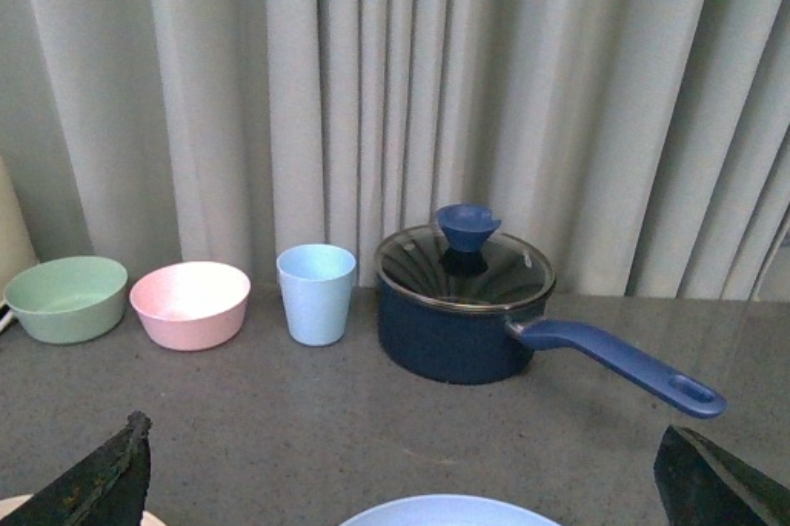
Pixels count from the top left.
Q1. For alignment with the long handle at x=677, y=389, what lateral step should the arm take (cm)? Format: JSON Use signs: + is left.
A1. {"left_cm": -21.2}

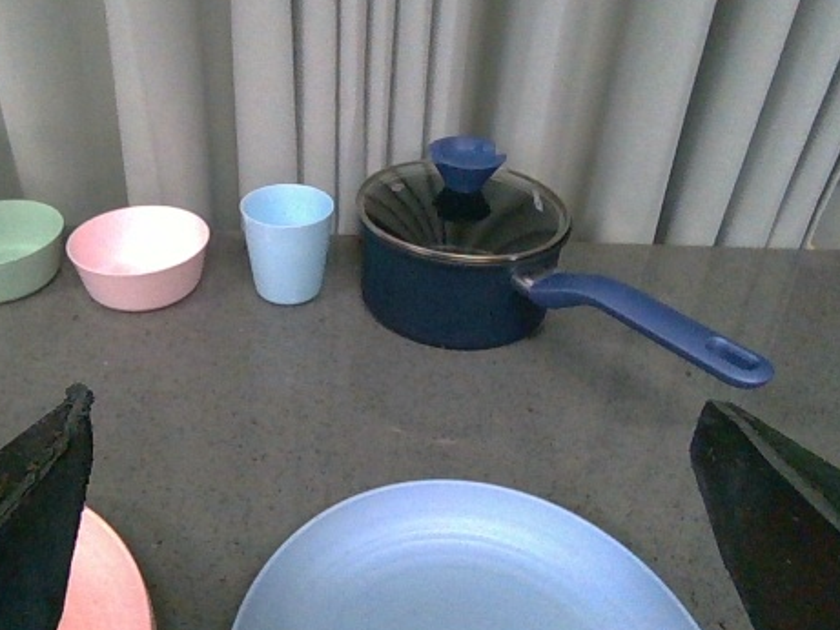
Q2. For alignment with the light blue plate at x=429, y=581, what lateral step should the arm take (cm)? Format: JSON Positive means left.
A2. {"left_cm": -4.5}

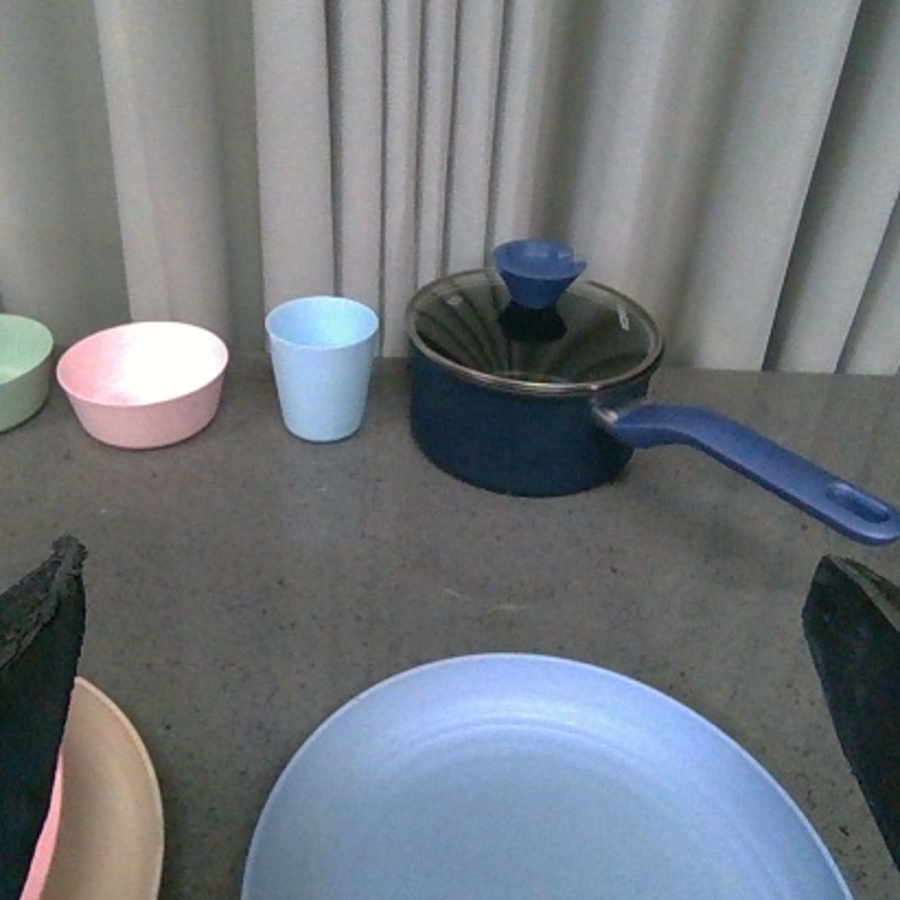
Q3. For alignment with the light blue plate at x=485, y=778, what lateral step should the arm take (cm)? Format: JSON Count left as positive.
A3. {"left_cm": -4.2}

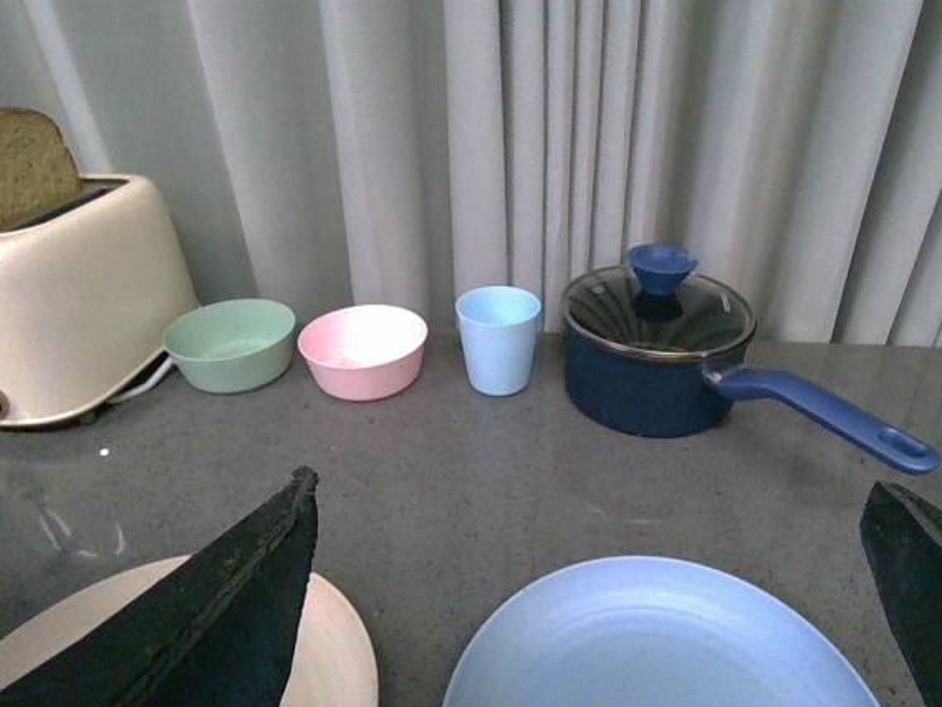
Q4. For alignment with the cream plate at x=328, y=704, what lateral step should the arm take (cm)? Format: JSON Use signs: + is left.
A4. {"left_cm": 11.0}

